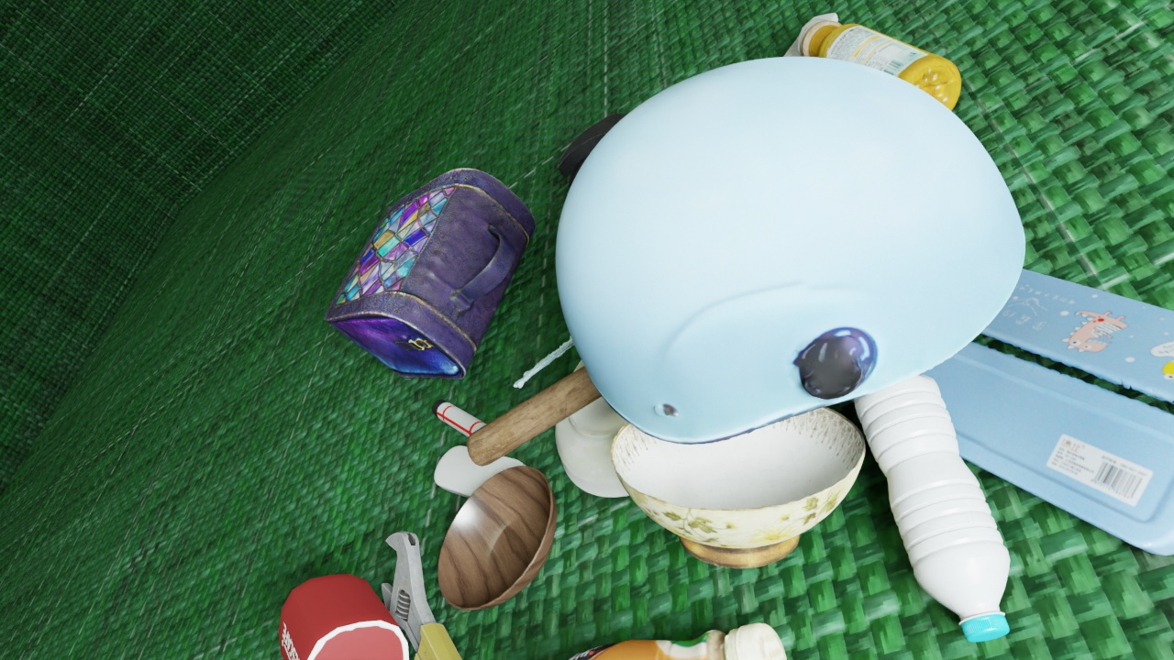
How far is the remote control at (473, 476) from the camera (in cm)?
75.1
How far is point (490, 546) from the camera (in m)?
0.637
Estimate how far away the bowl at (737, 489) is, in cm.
49.3
